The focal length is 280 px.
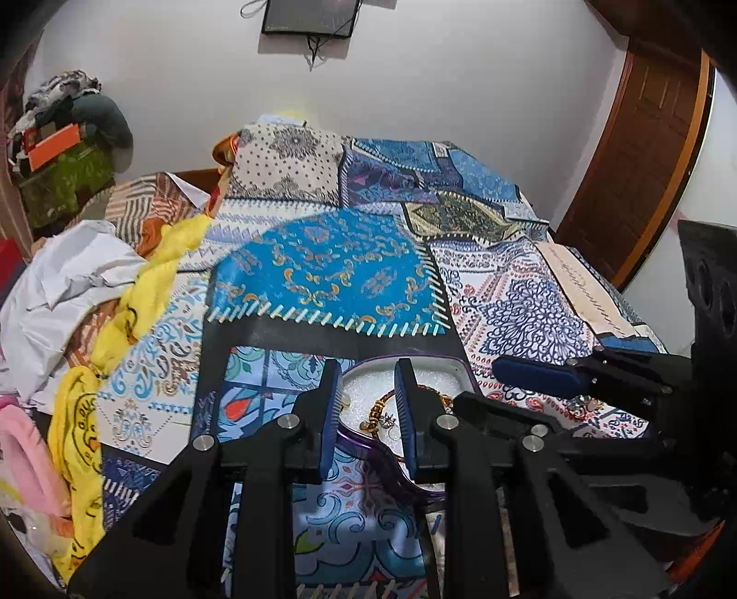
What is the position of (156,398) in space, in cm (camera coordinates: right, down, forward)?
(-17.4, 8.3, 17.2)

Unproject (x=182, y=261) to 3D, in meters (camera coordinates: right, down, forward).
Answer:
(-0.248, -0.047, 0.314)

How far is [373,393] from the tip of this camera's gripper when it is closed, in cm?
5.1

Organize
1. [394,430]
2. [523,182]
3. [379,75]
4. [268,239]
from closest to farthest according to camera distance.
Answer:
1. [394,430]
2. [268,239]
3. [379,75]
4. [523,182]

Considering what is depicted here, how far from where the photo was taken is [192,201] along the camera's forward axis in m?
0.711

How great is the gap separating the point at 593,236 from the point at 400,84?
164.0 cm

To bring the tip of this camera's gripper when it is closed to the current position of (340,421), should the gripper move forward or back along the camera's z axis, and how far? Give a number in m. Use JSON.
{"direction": "forward", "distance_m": 0.020}

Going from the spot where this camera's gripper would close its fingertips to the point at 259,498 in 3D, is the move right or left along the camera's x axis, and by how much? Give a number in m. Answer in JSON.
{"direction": "left", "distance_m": 0.025}

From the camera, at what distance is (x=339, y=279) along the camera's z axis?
27.3 cm

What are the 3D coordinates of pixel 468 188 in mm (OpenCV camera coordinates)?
(260, -284, 672)

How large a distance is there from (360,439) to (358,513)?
50mm

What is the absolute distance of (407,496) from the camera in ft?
0.445

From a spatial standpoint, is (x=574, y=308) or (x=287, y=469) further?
(x=574, y=308)

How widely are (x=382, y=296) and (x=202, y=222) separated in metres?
0.356

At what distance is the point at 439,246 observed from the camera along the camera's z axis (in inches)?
13.38

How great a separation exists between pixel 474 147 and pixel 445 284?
1545 millimetres

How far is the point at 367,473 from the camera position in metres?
0.152

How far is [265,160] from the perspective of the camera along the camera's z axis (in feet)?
1.568

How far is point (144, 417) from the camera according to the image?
6.33 inches

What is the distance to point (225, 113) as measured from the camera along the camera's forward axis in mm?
1027

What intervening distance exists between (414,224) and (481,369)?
0.273 m

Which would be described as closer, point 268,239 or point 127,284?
point 268,239

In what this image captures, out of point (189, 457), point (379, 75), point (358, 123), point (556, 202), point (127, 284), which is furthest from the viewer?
point (556, 202)

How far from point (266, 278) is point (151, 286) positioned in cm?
18.6

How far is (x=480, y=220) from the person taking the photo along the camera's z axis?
1.619 feet

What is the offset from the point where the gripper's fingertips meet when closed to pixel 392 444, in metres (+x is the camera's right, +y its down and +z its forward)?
(0.014, 0.052, 0.020)

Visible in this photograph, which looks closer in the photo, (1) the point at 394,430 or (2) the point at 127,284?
(1) the point at 394,430
